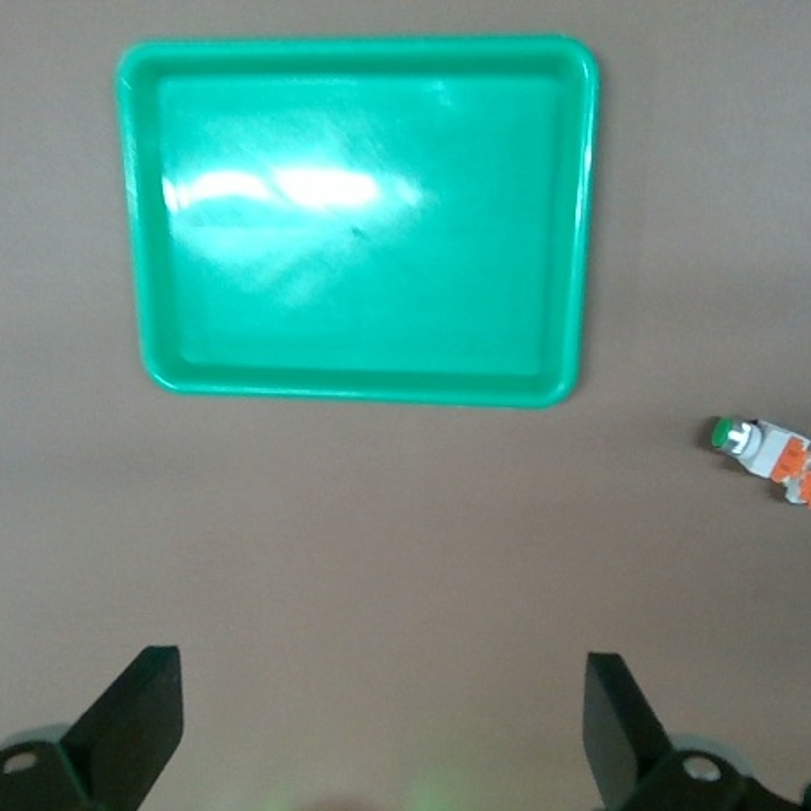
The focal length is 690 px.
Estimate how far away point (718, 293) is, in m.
0.507
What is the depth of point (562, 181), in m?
0.490
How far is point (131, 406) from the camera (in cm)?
57.6
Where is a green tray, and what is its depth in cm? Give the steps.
Position in the image: (360, 211)
Opposite edges: (130, 221), (587, 221)
Size in pixels = 587 - 130 = 457 px
Actual size ≈ 33.5 cm
Depth = focal length × actual size / size in pixels = 690 × 33.5 / 457 = 50.6 cm
